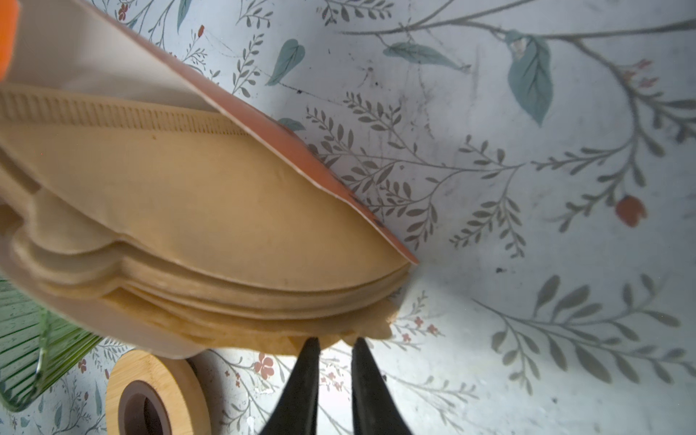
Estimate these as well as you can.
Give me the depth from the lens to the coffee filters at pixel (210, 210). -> 3.1 in.
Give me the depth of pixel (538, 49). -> 4.0 in.
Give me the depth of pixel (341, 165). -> 5.4 in.
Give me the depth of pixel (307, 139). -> 5.8 in.
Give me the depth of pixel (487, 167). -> 4.3 in.
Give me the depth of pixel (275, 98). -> 6.2 in.
